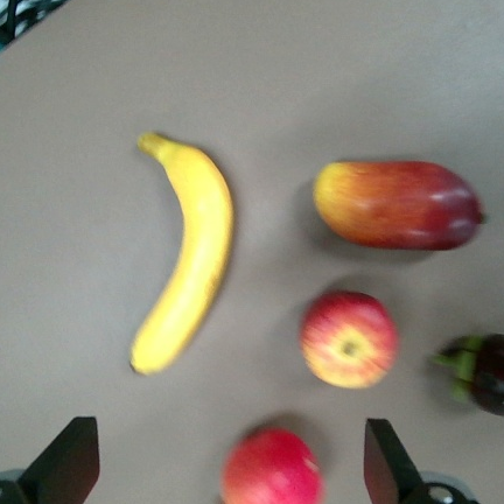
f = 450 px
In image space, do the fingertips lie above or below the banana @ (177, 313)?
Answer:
Below.
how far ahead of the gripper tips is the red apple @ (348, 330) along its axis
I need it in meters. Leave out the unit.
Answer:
0.151
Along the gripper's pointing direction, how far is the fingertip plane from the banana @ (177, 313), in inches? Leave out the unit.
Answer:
7.2
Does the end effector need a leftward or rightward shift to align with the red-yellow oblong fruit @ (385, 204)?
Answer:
right
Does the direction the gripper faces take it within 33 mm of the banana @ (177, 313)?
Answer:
No.
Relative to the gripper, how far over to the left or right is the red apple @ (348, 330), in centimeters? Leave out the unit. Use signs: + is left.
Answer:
-7.1
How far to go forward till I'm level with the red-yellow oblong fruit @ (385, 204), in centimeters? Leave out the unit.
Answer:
15.3
